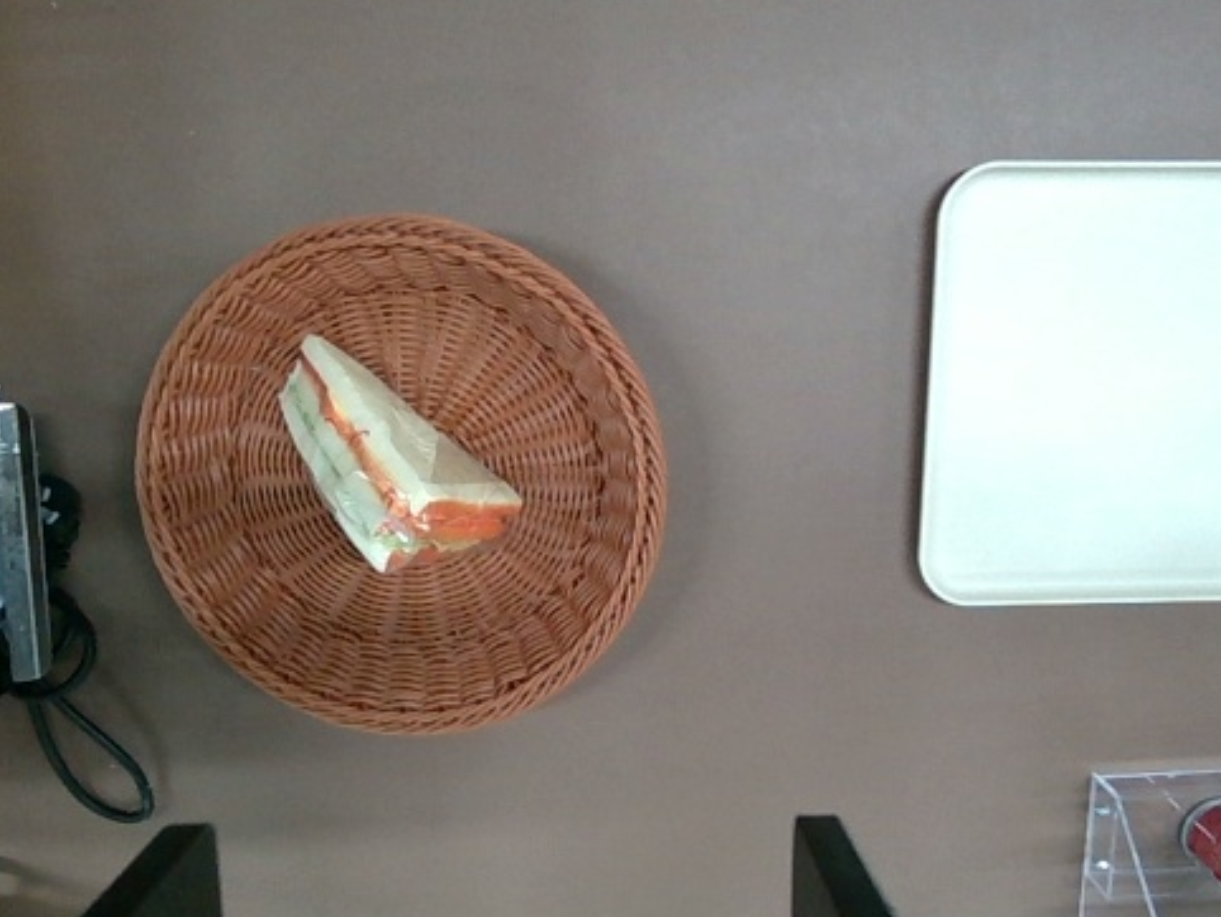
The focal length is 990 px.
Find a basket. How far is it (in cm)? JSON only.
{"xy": [578, 619], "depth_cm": 58.0}
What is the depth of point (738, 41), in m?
0.550
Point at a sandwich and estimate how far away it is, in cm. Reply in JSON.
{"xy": [391, 462], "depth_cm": 48.2}
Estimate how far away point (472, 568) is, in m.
0.601
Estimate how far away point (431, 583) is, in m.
0.602
